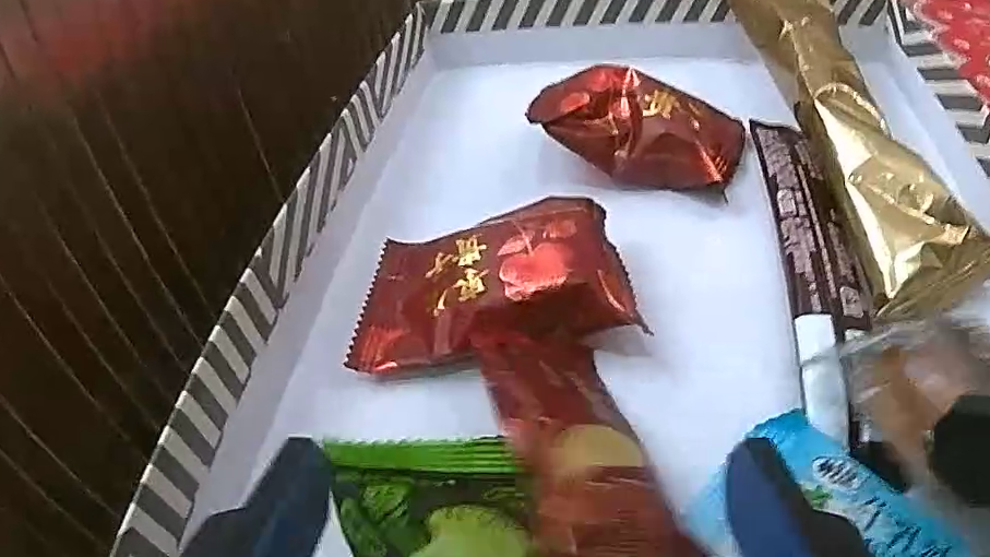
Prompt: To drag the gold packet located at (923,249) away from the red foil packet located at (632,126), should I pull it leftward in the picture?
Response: No

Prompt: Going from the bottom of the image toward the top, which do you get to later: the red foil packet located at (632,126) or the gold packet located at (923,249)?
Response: The red foil packet

